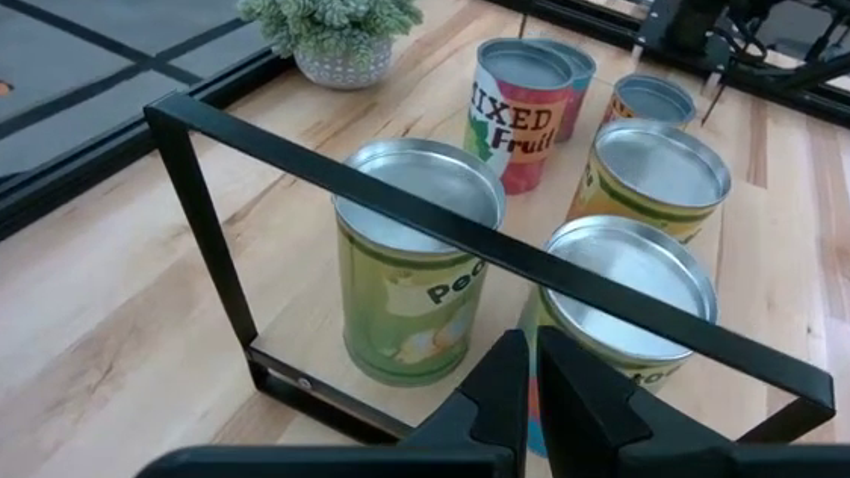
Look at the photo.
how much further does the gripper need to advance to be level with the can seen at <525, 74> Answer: Moving straight along its axis, the tool tip reaches the level of the can seen at <525, 74> after 9.7 inches.
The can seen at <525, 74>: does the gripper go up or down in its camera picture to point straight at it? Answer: Judging by the wrist camera, the tool tip reaches alignment with the can seen at <525, 74> by moving up.
